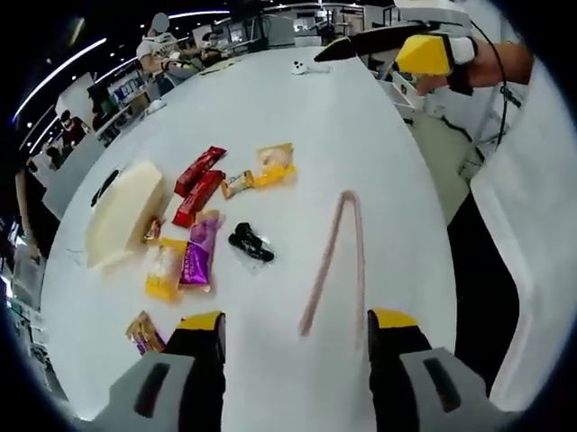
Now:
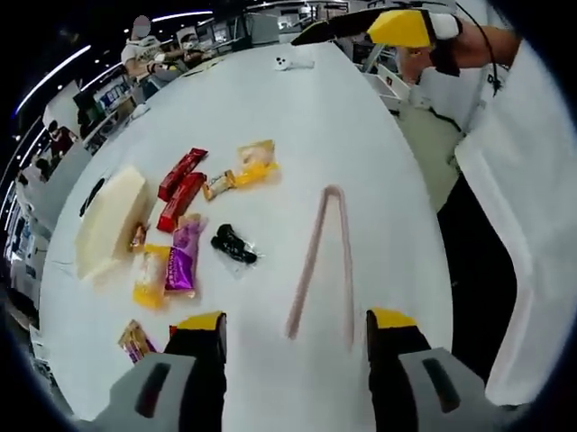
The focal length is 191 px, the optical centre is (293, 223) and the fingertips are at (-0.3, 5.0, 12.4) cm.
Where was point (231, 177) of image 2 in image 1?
[250, 177]
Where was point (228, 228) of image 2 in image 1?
[246, 226]
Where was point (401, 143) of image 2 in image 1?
[414, 153]
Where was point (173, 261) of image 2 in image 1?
[189, 255]
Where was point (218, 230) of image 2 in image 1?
[236, 228]
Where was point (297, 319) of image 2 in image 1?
[310, 318]
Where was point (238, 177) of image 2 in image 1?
[257, 178]
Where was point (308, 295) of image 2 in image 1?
[322, 295]
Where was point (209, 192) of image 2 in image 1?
[228, 190]
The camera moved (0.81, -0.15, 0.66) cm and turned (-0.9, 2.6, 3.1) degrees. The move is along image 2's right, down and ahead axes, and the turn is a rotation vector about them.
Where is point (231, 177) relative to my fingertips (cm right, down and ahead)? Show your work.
In image 1: (250, 177)
Lens distortion: small
With the camera's turn undone = (250, 177) rotated by (0.9, -2.6, -3.1) degrees = (238, 176)
Parallax in x = 238 - 231 = 7 px, too small to triangulate
Depth ≈ 21.2 cm
Right of the camera ≈ -7.3 cm
Down from the camera ≈ -5.4 cm
Offset = (right, down, depth) - fingertips = (-7.3, -5.4, 21.2) - (-0.3, 5.0, 12.4) = (-7.0, -10.4, 8.8) cm
Would closing now pinch that exact spot? no
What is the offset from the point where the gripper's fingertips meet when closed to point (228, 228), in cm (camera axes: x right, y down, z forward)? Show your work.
In image 1: (246, 226)
Lens distortion: small
With the camera's turn undone = (246, 226) rotated by (0.9, -2.6, -3.1) degrees = (237, 226)
Parallax in x = 237 - 228 = 9 px, too small to triangulate
Depth ≈ 17.9 cm
Right of the camera ≈ -6.3 cm
Down from the camera ≈ 0.4 cm
Offset = (right, down, depth) - fingertips = (-6.3, 0.4, 17.9) - (-0.3, 5.0, 12.4) = (-6.0, -4.6, 5.5) cm
Would closing now pinch that exact spot? no
